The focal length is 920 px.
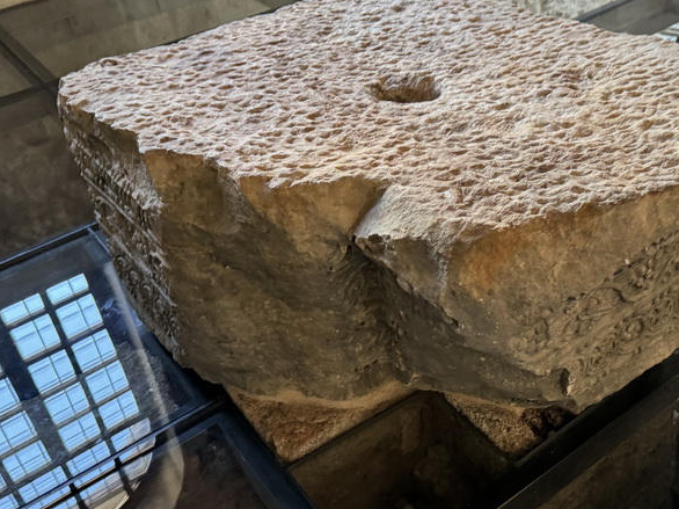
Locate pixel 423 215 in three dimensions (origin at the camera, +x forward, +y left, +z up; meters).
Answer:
(1.43, -0.13, 0.06)

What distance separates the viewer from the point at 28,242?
2670 mm

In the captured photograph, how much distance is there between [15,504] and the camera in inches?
76.1

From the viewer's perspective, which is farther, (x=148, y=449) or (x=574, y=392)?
(x=148, y=449)

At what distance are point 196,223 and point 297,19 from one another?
2.30 feet

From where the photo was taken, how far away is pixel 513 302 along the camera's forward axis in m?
1.38

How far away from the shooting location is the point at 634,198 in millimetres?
1401

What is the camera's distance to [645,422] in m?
1.88

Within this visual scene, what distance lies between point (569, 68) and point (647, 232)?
0.50 m

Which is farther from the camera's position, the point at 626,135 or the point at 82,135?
the point at 82,135

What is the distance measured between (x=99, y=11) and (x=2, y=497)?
2.58 meters

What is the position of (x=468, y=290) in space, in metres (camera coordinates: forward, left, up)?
(1.35, -0.19, -0.05)

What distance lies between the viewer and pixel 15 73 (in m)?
3.60

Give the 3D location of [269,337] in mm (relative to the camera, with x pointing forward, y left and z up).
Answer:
(1861, 136, -163)

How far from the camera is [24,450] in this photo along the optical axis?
204 cm

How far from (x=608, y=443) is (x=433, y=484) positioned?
0.37 metres

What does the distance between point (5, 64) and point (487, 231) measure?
2.85 m

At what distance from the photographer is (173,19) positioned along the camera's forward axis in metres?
3.83

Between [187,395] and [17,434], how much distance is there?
1.18ft

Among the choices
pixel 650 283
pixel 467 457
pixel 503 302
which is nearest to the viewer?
pixel 503 302

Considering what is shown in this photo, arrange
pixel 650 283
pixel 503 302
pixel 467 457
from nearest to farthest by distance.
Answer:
pixel 503 302 < pixel 650 283 < pixel 467 457

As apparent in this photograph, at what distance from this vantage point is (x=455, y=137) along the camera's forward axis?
1.63 metres

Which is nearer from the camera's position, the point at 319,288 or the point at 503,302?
the point at 503,302
